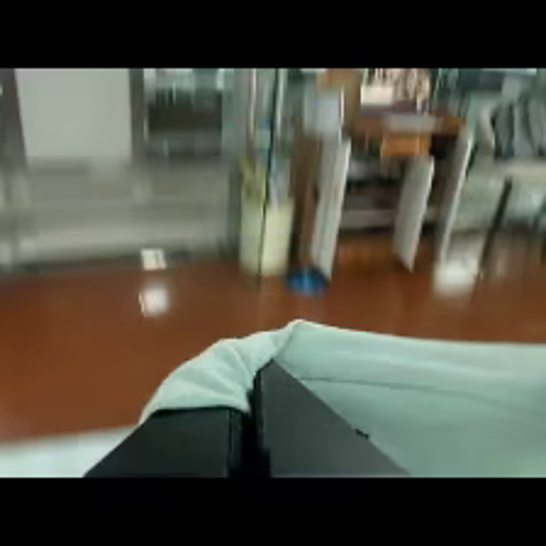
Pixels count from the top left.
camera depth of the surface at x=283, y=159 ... 219 centimetres.
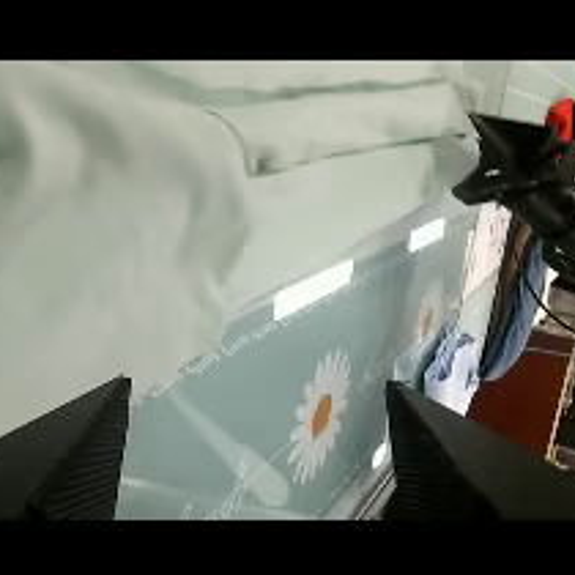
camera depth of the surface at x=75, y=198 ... 25 centimetres.
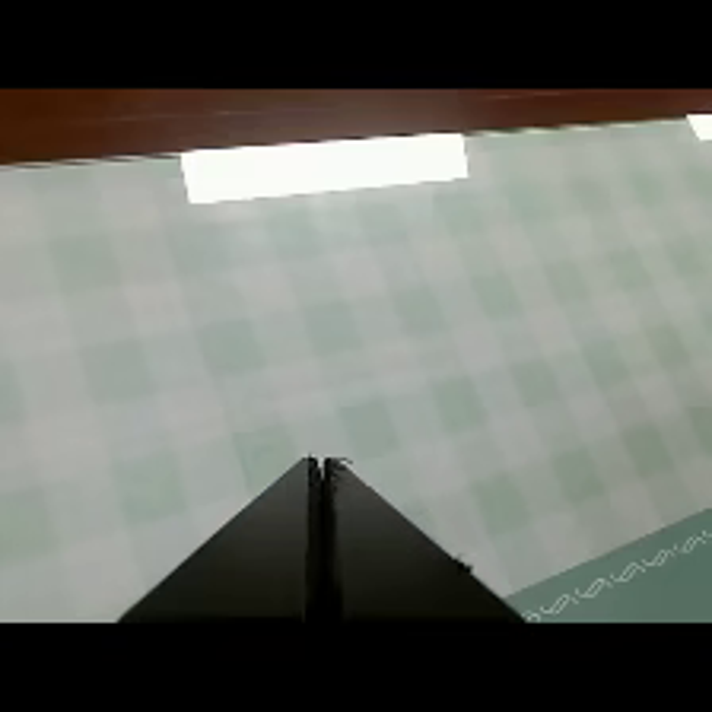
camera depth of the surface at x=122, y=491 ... 45 centimetres.
